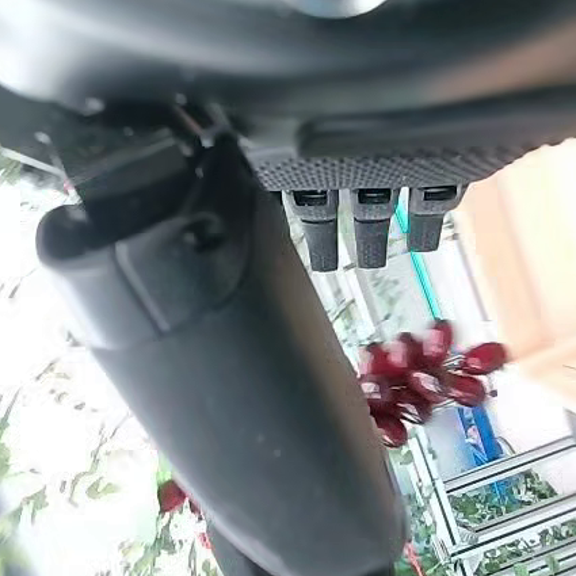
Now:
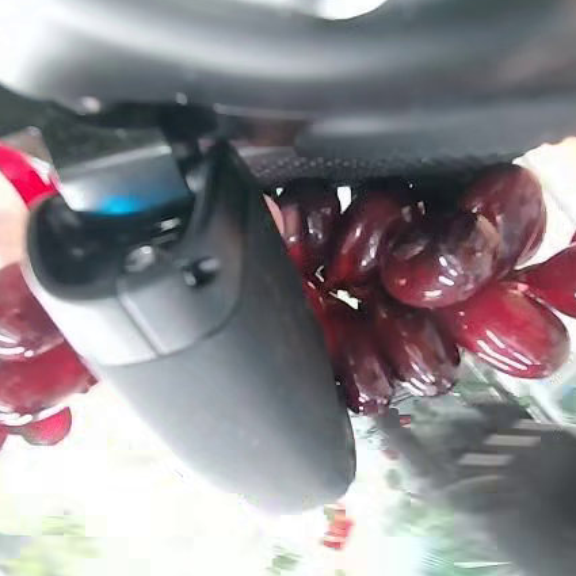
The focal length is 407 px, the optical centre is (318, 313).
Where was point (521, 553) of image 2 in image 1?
out of view
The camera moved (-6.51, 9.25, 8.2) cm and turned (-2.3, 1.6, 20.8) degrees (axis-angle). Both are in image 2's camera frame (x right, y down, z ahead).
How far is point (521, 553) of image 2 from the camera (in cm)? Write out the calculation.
Match in image 1: out of view, so can't triangulate
Estimated depth ≈ 17.8 cm
